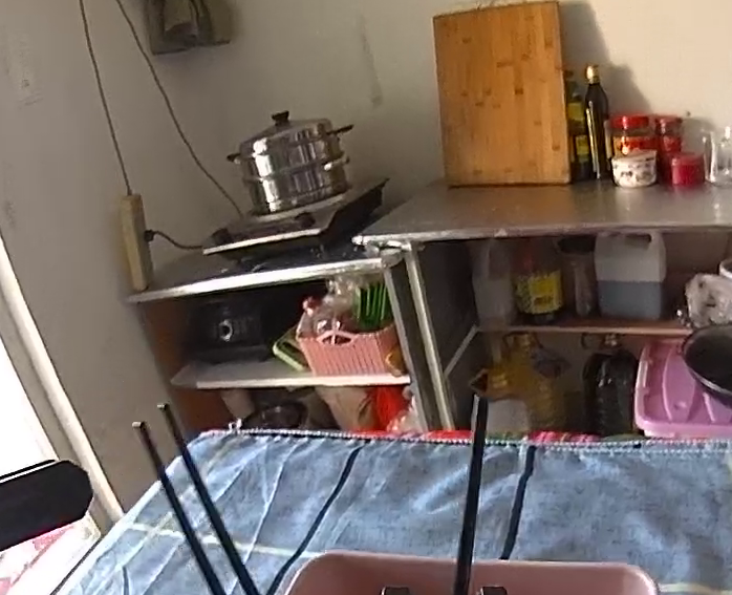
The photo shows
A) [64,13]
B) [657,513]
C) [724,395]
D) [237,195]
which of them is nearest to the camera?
[657,513]

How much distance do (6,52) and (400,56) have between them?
0.95 metres

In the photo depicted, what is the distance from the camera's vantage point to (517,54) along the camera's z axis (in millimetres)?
1403

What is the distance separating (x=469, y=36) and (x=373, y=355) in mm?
792

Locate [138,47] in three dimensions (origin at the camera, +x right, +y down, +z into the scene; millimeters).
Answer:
(-609, -694, 1577)

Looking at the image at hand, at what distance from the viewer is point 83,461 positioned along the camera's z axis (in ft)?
4.85

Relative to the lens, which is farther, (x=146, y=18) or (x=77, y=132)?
(x=146, y=18)

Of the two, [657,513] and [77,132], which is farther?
[77,132]

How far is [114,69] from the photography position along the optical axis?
151.1 cm

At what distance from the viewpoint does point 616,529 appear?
0.41 metres

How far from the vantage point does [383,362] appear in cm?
135.7

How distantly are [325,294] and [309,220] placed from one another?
0.725 feet

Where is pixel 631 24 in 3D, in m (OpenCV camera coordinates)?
(0.577, -0.662, 1.314)

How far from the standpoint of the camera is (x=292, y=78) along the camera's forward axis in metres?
1.71

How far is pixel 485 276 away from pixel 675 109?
0.61 metres

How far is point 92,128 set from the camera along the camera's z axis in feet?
4.80

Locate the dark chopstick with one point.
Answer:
[470, 509]

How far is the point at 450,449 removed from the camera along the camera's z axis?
1.803ft
